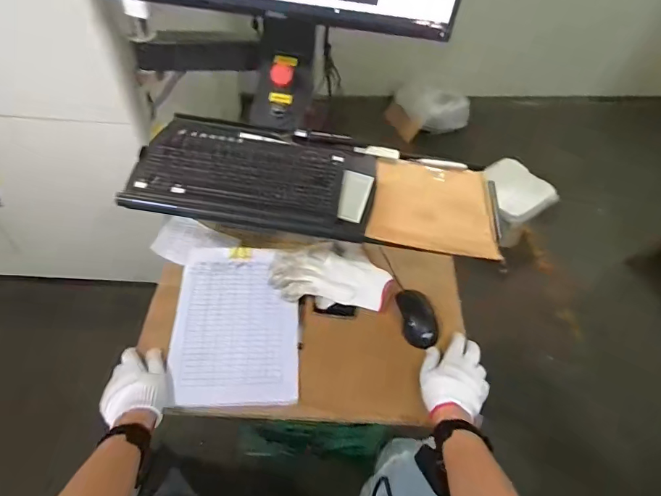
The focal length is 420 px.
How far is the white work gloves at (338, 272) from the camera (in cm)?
79.4
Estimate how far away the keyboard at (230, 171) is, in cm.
69.3
